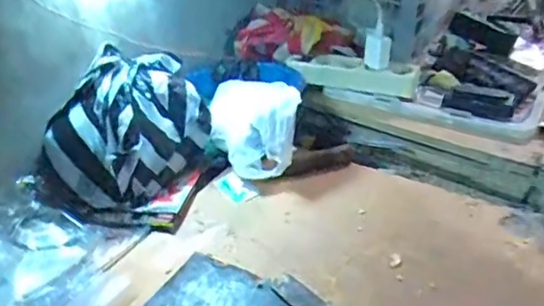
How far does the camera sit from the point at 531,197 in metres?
0.776

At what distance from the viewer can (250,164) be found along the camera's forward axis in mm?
812

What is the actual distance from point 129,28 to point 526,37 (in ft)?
2.431

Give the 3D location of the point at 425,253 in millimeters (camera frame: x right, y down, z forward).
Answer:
(190, 124, 681)

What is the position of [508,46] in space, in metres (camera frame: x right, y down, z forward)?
(0.451, -0.202, 1.046)

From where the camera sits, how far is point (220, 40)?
105.8 centimetres

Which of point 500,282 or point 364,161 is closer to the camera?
point 500,282

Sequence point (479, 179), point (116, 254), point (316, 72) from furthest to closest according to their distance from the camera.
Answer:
point (316, 72), point (479, 179), point (116, 254)

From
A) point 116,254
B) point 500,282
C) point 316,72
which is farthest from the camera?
point 316,72

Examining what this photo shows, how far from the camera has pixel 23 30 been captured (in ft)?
2.266

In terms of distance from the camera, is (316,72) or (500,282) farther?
(316,72)

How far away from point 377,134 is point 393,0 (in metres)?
0.271

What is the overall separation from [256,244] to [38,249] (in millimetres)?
277

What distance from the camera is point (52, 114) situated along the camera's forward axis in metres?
0.794

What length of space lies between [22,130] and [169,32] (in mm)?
353

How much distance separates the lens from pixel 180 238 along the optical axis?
0.747 meters

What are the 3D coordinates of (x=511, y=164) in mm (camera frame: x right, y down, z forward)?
(351, 16, 804)

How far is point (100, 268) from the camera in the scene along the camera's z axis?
70.0cm

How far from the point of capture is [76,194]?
77.5 cm

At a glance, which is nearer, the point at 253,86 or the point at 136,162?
the point at 136,162

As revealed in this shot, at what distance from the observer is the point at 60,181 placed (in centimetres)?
77.5

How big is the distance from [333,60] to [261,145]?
0.266 m

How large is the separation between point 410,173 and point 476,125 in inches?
5.07
